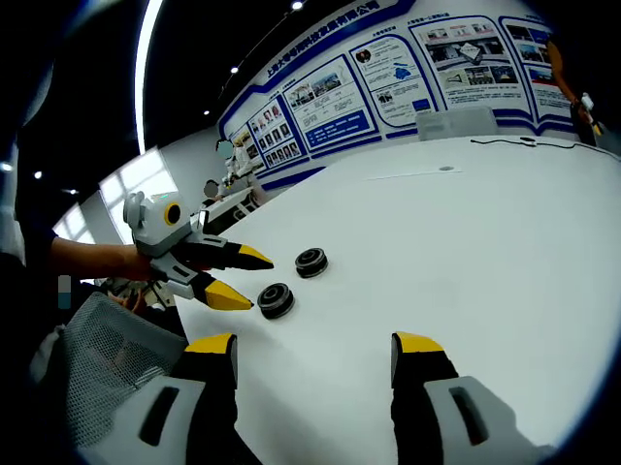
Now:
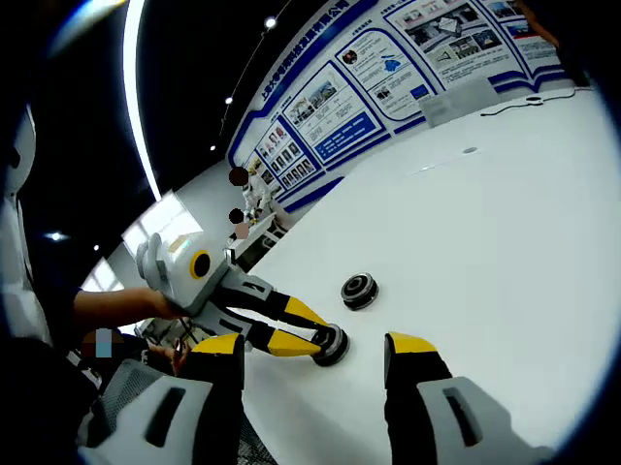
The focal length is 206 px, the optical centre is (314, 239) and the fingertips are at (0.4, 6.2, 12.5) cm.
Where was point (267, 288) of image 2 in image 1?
[224, 240]
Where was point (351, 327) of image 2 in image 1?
[298, 291]
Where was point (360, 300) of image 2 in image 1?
[310, 269]
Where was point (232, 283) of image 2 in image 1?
[194, 239]
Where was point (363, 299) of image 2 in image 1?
[312, 269]
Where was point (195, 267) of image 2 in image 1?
[168, 214]
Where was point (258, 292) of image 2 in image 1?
[216, 243]
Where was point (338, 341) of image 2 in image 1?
[284, 297]
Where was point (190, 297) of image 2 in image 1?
[160, 237]
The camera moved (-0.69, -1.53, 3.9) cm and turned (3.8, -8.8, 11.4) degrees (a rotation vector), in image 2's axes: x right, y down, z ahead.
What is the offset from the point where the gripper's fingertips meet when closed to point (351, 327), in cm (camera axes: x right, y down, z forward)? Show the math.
Same point in image 1: (298, 291)
Lens distortion: too large to triangulate
Estimated depth ≈ 20.1 cm
Right of the camera ≈ 3.9 cm
Down from the camera ≈ 9.4 cm
Offset = (right, down, depth) − fingertips = (3.9, 9.4, 20.1) − (0.4, 6.2, 12.5) = (3.5, 3.2, 7.6) cm
Would the fingertips close on that exact spot? no
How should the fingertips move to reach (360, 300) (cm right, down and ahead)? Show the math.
Same point in image 1: (310, 269)
Lens distortion: too large to triangulate
Estimated depth ≈ 21.2 cm
Right of the camera ≈ 5.0 cm
Down from the camera ≈ 6.6 cm
Offset = (right, down, depth) − fingertips = (5.0, 6.6, 21.2) − (0.4, 6.2, 12.5) = (4.6, 0.4, 8.7) cm
Would the fingertips close on that exact spot? no
